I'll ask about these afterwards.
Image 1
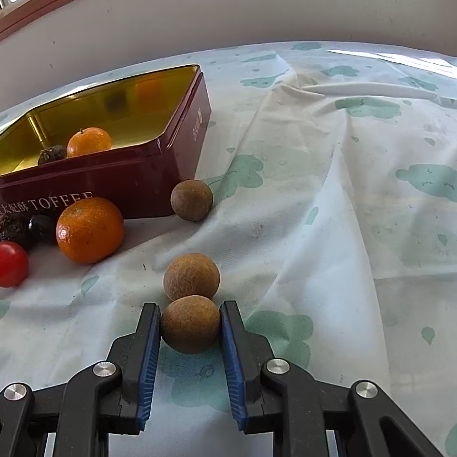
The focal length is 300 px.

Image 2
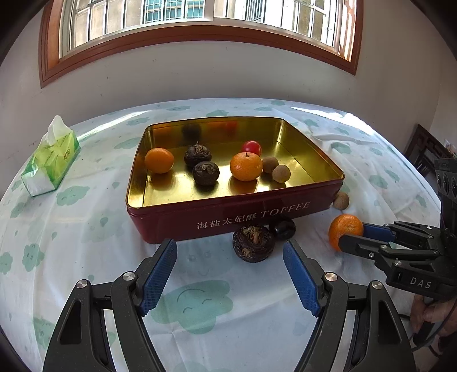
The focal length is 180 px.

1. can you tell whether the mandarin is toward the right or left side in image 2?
right
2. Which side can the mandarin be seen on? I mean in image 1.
left
